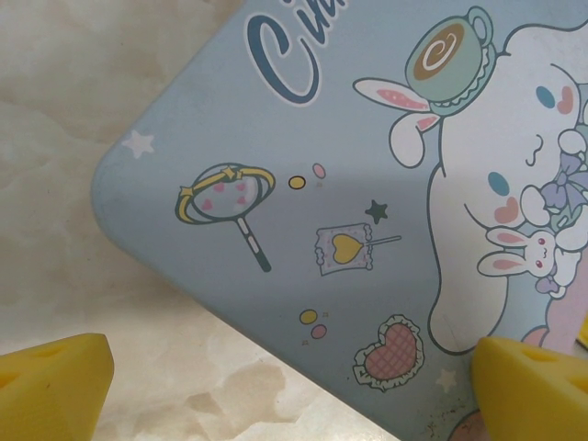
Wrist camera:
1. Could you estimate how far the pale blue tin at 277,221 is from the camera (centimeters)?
about 8.1 cm
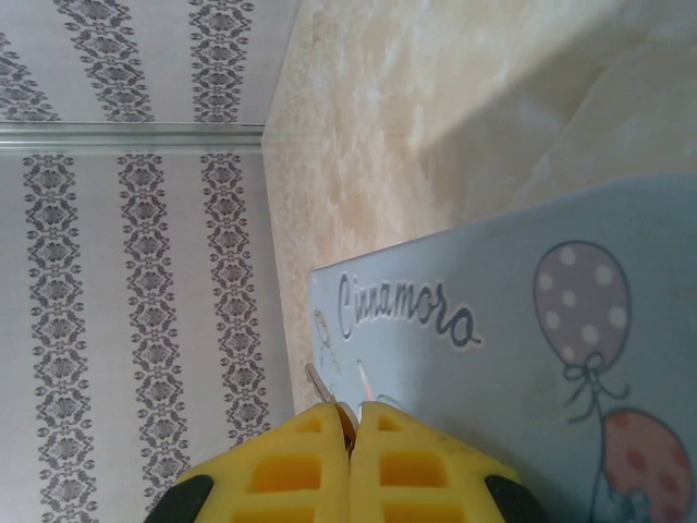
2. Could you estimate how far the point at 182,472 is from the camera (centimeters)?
about 67.5 cm
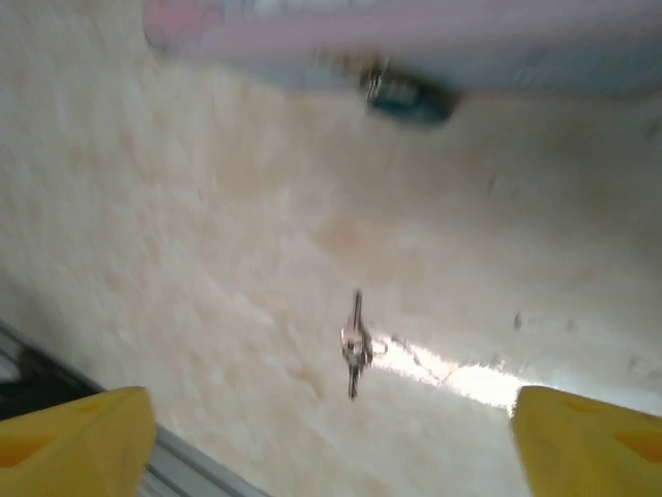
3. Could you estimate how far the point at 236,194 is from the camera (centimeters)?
about 23.8 cm
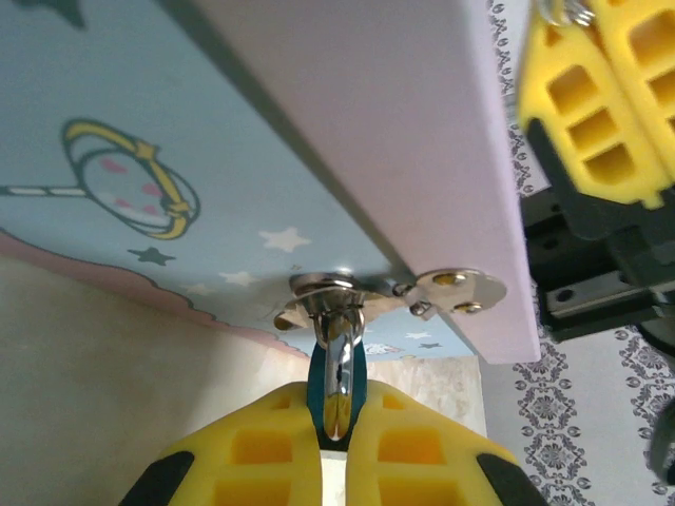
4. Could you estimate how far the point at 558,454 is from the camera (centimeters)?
about 53.3 cm
